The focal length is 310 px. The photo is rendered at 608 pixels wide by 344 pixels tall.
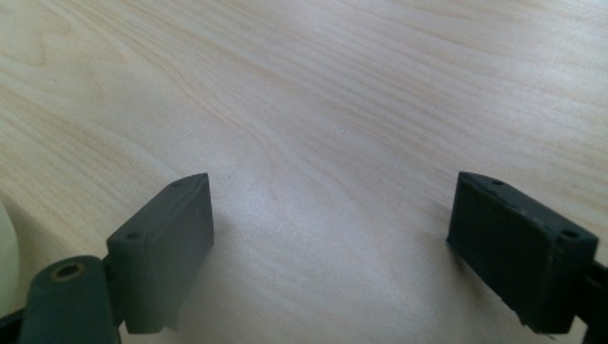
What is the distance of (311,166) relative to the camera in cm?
11.6

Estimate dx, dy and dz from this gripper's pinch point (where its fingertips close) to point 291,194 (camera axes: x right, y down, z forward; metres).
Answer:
(-0.013, 0.002, -0.002)

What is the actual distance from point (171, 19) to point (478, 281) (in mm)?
177

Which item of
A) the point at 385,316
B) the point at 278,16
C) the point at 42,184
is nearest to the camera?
the point at 385,316

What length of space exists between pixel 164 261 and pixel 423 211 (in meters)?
0.08

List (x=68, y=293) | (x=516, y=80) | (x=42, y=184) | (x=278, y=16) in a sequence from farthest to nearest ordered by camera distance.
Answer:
(x=278, y=16)
(x=516, y=80)
(x=42, y=184)
(x=68, y=293)

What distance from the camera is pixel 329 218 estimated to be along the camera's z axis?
0.348 feet

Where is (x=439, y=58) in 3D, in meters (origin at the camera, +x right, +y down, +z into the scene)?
(0.063, -0.052, 0.143)

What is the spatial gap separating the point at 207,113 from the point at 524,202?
111 millimetres

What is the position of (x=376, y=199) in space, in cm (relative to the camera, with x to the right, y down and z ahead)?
(2.6, 1.0, 10.9)

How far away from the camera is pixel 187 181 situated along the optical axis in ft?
0.27

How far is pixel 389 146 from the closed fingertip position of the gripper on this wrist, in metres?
0.03

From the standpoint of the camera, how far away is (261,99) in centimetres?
13.2

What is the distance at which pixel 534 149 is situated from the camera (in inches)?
4.66

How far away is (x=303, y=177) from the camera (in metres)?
0.11

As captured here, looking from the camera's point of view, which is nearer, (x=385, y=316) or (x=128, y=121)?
(x=385, y=316)

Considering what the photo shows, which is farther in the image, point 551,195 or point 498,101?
point 498,101

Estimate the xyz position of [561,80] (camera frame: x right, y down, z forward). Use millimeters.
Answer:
(113, -39, 135)

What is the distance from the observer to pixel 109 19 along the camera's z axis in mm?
159

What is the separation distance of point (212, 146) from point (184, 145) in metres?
0.01

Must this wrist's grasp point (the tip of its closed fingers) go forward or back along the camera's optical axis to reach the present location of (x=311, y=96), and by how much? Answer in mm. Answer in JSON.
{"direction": "forward", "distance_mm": 19}

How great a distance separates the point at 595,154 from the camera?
0.12 m

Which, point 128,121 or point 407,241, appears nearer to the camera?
point 407,241

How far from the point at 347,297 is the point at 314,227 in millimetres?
24

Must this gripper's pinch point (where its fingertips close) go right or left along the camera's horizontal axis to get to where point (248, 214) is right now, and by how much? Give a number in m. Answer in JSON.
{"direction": "left", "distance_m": 0.027}

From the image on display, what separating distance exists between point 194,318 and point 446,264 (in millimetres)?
79

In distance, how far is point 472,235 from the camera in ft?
0.26
